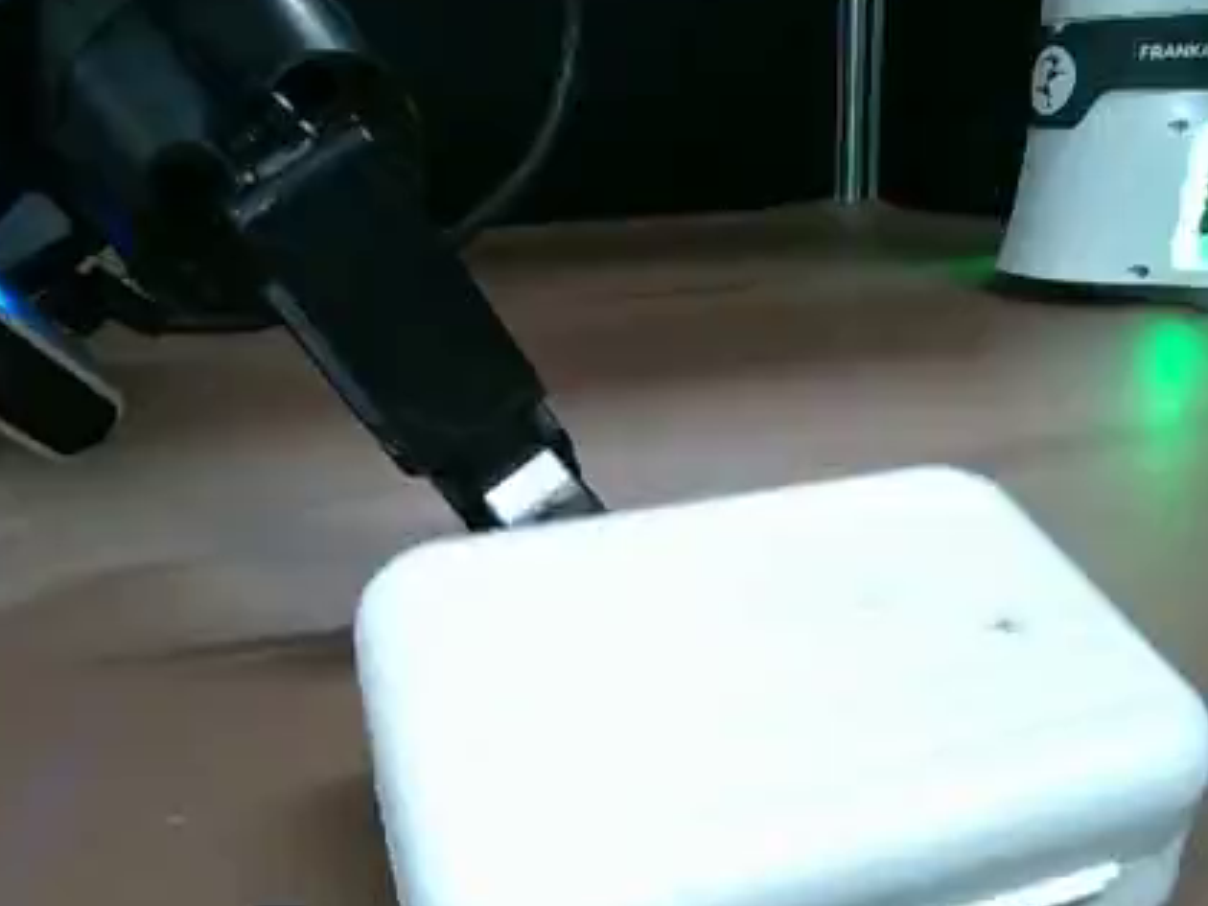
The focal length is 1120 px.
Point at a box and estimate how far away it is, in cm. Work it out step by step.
Location: (775, 743)
Opposite edges: (390, 851), (1194, 690)
Size in the image = √((1194 - 390)² + (851 - 690)²) = 820 px
True size ≈ 10.6 cm
Distance from the camera = focal length × true size / size in the image = 1120 × 10.6 / 820 = 14.5 cm
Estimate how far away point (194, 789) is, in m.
0.21
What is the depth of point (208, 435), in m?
0.43
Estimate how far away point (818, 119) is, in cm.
128.8
